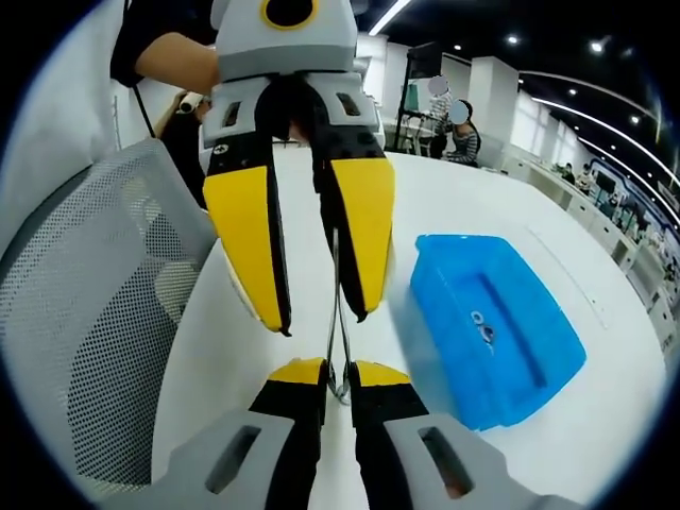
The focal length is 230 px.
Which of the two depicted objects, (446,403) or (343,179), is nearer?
(343,179)

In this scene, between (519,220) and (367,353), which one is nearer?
(367,353)

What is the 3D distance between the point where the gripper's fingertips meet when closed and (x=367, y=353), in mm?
35

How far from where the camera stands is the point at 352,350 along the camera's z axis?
15.7 centimetres

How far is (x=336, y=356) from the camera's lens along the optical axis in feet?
0.499

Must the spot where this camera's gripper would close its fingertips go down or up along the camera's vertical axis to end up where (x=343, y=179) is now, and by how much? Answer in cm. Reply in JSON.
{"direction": "up", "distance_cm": 8.7}

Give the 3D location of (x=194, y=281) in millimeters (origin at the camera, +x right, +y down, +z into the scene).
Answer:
(-176, 26, 227)

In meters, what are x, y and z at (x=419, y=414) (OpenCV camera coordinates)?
(0.026, 0.053, 0.059)

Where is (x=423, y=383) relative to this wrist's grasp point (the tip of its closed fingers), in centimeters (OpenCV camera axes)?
(5.5, 2.8, 1.1)

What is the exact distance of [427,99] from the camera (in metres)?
1.446

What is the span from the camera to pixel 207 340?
147mm

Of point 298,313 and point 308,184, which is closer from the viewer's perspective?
point 298,313

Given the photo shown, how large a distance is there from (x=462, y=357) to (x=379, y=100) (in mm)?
4497

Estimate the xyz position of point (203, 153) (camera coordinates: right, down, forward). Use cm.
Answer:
(-5.2, -4.0, 6.6)

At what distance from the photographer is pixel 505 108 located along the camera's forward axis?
251.8 centimetres

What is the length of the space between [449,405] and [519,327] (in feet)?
0.379

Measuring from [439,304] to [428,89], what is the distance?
2024 millimetres

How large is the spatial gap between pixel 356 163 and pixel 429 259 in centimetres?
11.9

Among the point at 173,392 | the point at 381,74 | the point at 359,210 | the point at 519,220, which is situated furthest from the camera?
the point at 381,74

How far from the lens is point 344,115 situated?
0.262 feet

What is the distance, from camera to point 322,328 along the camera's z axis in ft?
0.557

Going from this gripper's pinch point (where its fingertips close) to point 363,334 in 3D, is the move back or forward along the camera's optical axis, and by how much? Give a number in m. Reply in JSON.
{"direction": "forward", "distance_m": 0.043}

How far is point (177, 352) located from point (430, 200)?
43.3cm

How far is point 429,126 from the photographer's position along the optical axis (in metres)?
1.829

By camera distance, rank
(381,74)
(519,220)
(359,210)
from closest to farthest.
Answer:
(359,210)
(519,220)
(381,74)

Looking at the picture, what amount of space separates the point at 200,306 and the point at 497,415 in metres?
0.237

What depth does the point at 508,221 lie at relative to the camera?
36.7 cm
